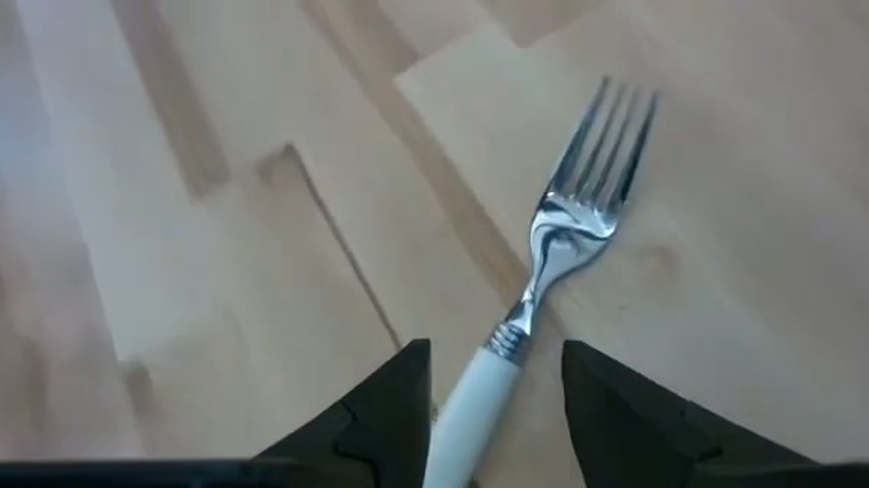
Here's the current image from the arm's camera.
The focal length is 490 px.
Operator: Holding the camera still, in which sideways direction must the metal-headed fork @ [575, 222] be moved to be centred in the image?
Robot: Left
Operator: is the white handle @ [468, 419] within 60 mm of the gripper fingertips, measured straight-line?
Robot: Yes
Operator: Determine whether the metal-headed fork @ [575, 222] is down or up from the white handle @ [468, 419] in the image.
Robot: Up
